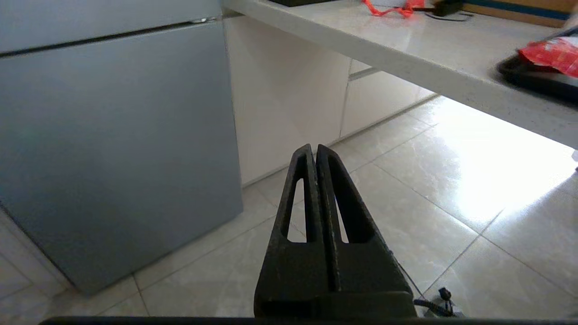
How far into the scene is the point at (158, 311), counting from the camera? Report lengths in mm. Roughly 886 millimetres from the viewpoint.
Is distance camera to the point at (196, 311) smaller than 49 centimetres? No
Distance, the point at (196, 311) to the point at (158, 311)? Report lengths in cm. ~11.5 centimetres
